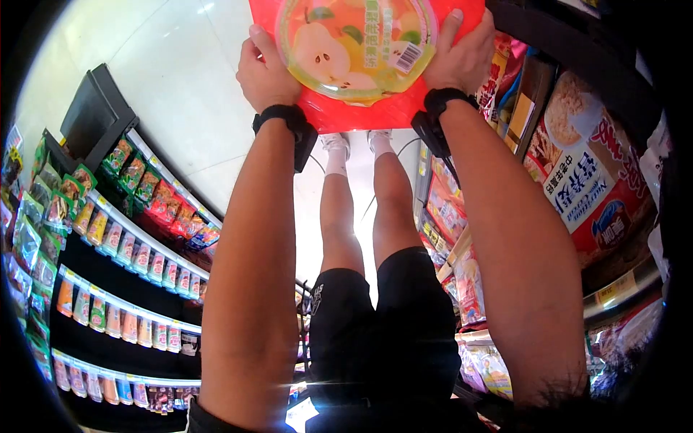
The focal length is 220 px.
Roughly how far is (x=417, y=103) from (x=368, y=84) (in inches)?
3.57

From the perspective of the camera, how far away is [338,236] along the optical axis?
666 mm

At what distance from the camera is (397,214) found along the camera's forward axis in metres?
0.493

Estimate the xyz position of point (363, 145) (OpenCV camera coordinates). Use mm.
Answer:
(101, -264, 905)

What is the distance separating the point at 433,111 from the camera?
222mm

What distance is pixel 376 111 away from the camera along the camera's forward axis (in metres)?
0.285

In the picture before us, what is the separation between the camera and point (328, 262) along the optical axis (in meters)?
0.604

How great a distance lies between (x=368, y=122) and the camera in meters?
0.299

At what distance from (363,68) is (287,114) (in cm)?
9.7

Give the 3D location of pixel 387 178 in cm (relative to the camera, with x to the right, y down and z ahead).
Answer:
(13.4, -8.3, 61.5)

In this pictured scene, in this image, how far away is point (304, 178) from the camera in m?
1.240

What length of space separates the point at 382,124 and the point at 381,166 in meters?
0.391

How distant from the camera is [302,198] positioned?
1222mm

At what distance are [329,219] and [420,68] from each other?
0.549 metres

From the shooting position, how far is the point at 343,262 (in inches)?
23.92

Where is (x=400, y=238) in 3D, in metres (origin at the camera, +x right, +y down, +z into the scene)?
(0.130, 0.065, 0.460)

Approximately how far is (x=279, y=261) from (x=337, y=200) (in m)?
0.572
